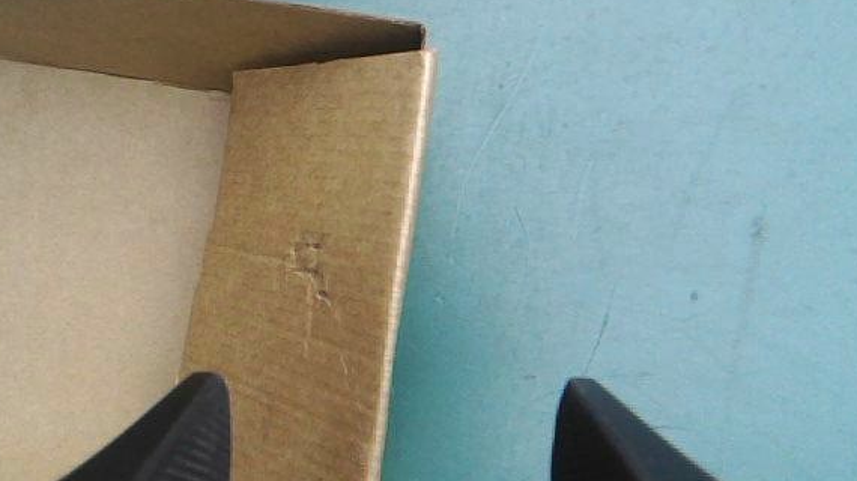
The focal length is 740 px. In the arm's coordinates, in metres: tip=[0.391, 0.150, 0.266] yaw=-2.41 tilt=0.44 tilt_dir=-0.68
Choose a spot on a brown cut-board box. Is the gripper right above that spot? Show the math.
Brown cut-board box: pixel (102, 251)
Where the gripper would land: (418, 343)
Offset right in the picture ≈ -0.129 m
Offset up in the picture ≈ 0.036 m
Picture right, in the arm's axes = (cos(yaw), sin(yaw)) = (cos(-2.41), sin(-2.41)) = (-0.744, -0.668)
Picture up, in the arm's axes = (-sin(yaw), cos(yaw)) = (0.668, -0.744)
Move = offset right × picture right + offset up × picture up = -0.129 × (-0.744, -0.668) + 0.036 × (0.668, -0.744) = (0.120, 0.059) m
Goal = tip + move = (0.391, 0.150) + (0.120, 0.059) = (0.511, 0.209) m
Length of the move = √(0.120² + 0.059²) = 0.134 m
Lined up (within 0.02 m)? 0.134 ≥ 0.02, so no
